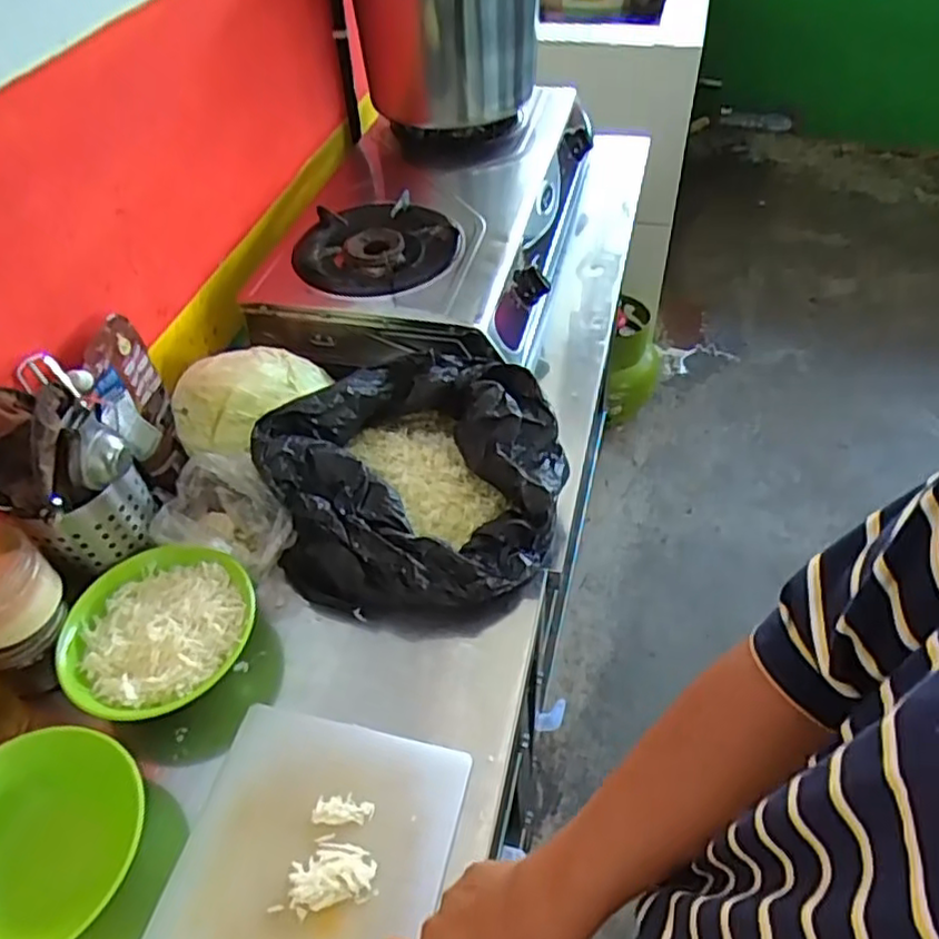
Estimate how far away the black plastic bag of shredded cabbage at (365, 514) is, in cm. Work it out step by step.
Edge pixels: (252, 460), (568, 462)
True size: about 33.0 cm
Size in pixels = sqrt((568 - 252)^2 + (462 - 460)^2) = 316 px
Focal length: about 730 px
Depth = focal length * true size / size in pixels = 730 * 33.0 / 316 = 76.2 cm
